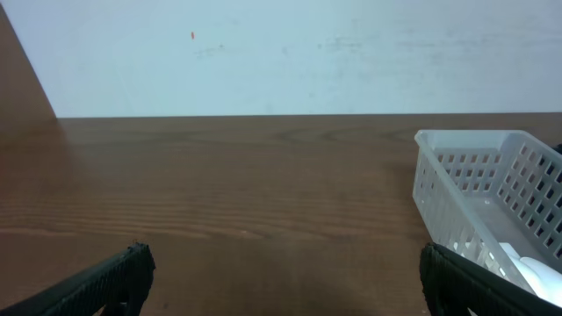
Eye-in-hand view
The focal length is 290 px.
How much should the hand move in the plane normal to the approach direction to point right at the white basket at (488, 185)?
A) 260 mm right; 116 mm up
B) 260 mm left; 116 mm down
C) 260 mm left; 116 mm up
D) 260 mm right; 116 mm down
D) 260 mm right; 116 mm down
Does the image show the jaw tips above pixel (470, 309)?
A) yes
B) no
A) yes
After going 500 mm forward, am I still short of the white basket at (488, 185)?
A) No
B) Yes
A) No
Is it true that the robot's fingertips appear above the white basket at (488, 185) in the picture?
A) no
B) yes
A) no
